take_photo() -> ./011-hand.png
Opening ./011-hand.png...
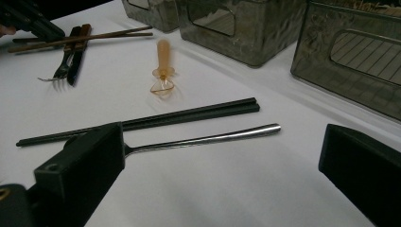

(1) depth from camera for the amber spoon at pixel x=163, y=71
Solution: 259 mm
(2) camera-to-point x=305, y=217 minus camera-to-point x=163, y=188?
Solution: -26 mm
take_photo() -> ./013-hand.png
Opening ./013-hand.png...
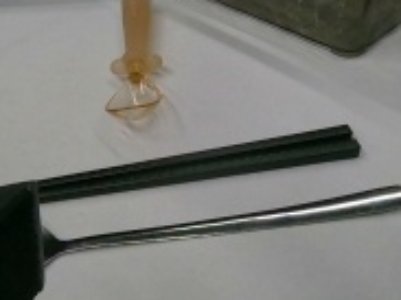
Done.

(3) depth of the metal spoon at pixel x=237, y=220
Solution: 183 mm
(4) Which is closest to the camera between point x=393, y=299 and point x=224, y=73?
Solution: Point x=393, y=299
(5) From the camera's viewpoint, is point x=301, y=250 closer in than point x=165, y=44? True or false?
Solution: True
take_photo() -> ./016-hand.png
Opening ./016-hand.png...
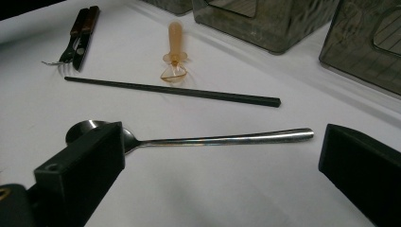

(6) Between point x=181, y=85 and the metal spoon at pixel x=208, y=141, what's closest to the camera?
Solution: The metal spoon at pixel x=208, y=141
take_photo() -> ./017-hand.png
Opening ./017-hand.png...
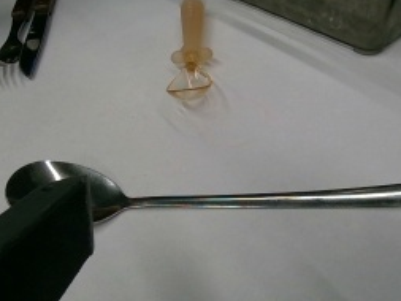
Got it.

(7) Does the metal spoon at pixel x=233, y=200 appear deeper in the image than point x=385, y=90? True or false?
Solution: False
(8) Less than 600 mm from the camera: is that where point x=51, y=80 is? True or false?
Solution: True
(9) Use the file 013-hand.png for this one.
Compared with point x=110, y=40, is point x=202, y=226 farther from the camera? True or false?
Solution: False
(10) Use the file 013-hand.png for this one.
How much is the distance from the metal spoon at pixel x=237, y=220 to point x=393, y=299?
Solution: 62 mm
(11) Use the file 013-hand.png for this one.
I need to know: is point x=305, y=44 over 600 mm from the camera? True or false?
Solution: False
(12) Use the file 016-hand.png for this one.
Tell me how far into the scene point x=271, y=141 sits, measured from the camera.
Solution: 153 mm
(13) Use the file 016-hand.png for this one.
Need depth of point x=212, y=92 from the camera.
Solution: 194 mm
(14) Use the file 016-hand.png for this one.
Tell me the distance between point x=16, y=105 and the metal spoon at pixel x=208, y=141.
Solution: 223 mm
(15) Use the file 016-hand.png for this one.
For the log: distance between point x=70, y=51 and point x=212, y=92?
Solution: 219 mm
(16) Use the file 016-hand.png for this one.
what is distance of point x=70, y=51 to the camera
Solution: 281 mm
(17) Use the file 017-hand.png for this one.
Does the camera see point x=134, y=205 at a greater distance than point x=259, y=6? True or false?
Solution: False
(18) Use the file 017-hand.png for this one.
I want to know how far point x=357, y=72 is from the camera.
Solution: 202 mm
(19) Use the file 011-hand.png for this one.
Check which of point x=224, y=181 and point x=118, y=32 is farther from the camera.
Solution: Point x=118, y=32
